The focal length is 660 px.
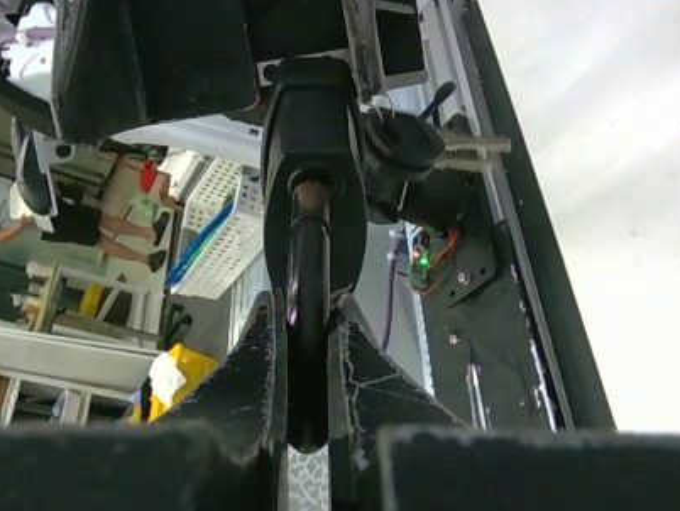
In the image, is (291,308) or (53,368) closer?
(291,308)

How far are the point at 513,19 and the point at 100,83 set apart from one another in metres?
0.555

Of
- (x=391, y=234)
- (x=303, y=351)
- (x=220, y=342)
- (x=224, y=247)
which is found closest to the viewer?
(x=303, y=351)

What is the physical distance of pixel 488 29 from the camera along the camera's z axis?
2.221 feet

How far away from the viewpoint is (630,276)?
446 mm

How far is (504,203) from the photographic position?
57.2cm

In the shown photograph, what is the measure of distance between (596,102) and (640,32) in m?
0.059

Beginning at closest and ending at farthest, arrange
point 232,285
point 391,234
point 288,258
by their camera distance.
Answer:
point 288,258
point 391,234
point 232,285

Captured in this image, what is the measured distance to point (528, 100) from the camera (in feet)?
1.932

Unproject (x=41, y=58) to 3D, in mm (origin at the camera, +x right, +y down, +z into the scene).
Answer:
(-206, -136, 442)

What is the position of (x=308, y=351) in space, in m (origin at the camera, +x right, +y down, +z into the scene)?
(-0.005, 0.015, 0.107)

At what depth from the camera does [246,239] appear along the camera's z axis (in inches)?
39.30

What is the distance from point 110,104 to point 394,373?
12.7cm

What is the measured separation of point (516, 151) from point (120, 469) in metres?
0.586

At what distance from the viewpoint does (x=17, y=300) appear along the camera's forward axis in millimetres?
4562

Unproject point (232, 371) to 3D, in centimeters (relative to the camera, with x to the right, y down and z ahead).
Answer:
(-1.6, 1.7, 9.7)

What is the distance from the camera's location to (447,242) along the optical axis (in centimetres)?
61.0

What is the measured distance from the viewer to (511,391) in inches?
19.92

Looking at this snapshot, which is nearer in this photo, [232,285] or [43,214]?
[43,214]

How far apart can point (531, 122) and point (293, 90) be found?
458 mm

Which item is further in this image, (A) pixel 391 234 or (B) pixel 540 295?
(A) pixel 391 234

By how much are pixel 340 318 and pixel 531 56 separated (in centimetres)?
54.6

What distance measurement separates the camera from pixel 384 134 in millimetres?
517
